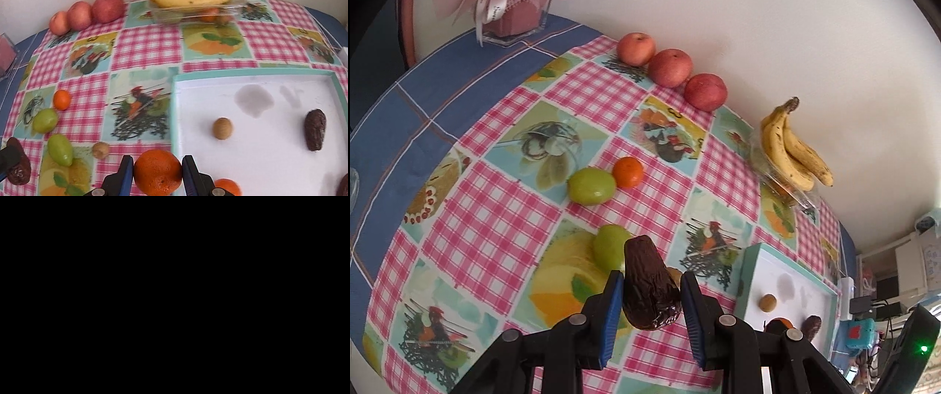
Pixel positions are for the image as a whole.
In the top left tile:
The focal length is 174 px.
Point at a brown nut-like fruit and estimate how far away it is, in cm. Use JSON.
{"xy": [101, 150], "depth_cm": 21.0}
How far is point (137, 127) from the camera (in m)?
0.237
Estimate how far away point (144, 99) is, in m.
0.252
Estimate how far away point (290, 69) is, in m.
0.188
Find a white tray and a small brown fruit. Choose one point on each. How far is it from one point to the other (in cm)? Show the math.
White tray: pixel (174, 147), depth: about 18.6 cm
Small brown fruit: pixel (222, 128), depth: about 18.7 cm
Gap across the image: about 6.0 cm
Depth gap = 18.7 - 18.6 = 0.1 cm
Straight-line distance = sqrt(gap across the image^2 + depth gap^2) = sqrt(6.0^2 + 0.1^2) = 6.0 cm
